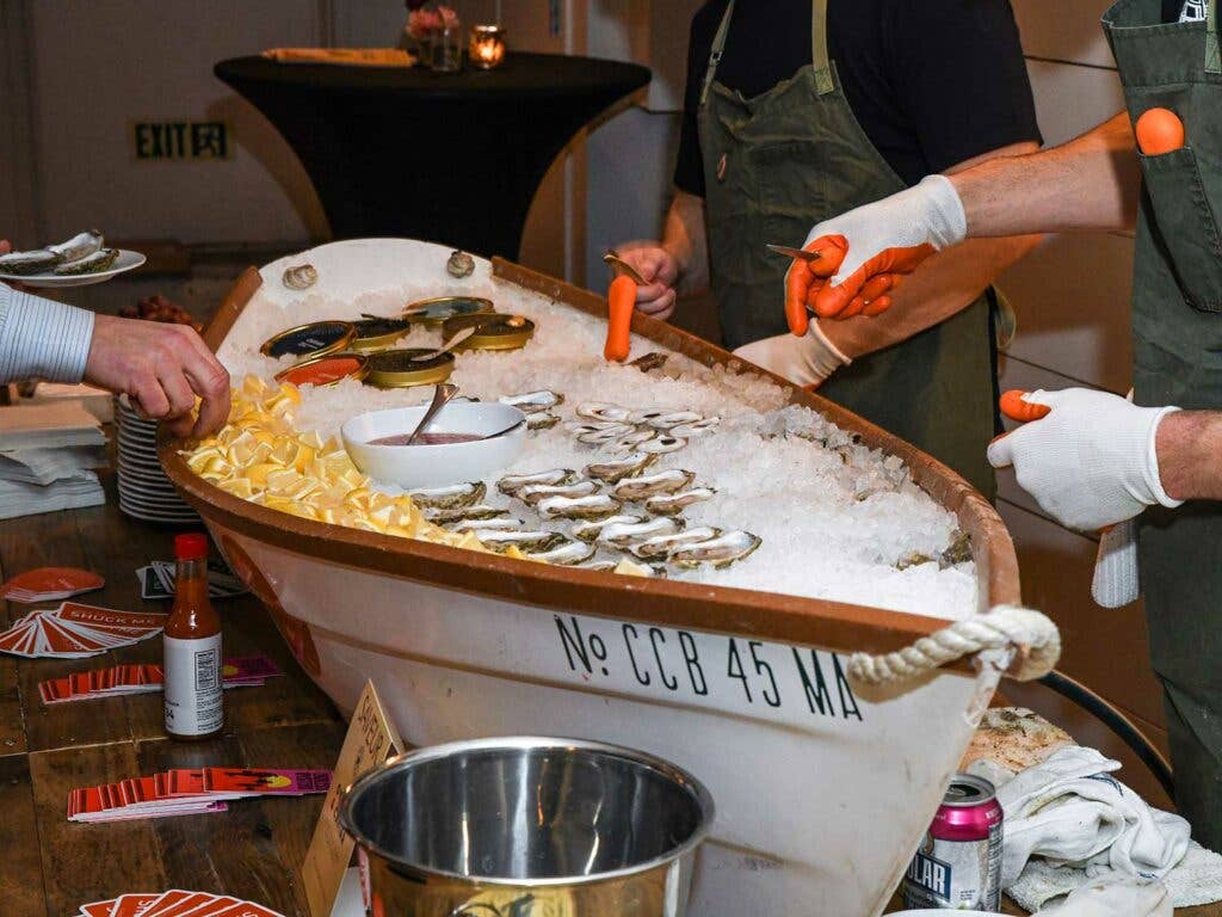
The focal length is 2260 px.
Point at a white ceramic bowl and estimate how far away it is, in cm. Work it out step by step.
Location: (440, 455)
Edge pixels: (347, 448), (523, 438)
Span in the image = √((523 - 347)² + (448 - 438)²) = 176 px
True span ≈ 18.9 cm
Distance from the camera = focal length · true span / span in the image = 2260 · 18.9 / 176 = 242.7 cm
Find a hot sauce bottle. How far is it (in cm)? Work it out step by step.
Location: (192, 648)
Edge pixels: (192, 533), (192, 739)
Span in the image = 739 - 533 = 206 px
True span ≈ 20.5 cm
Distance from the camera = focal length · true span / span in the image = 2260 · 20.5 / 206 = 224.9 cm
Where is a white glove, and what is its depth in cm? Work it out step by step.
Location: (1086, 457)
Edge pixels: (997, 441), (1182, 502)
Span in the image = √((1182 - 997)² + (502 - 441)²) = 195 px
True span ≈ 19.7 cm
Distance from the camera = focal length · true span / span in the image = 2260 · 19.7 / 195 = 228.3 cm
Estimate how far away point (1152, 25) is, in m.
2.281
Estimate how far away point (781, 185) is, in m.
3.129
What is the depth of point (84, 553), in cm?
287.4
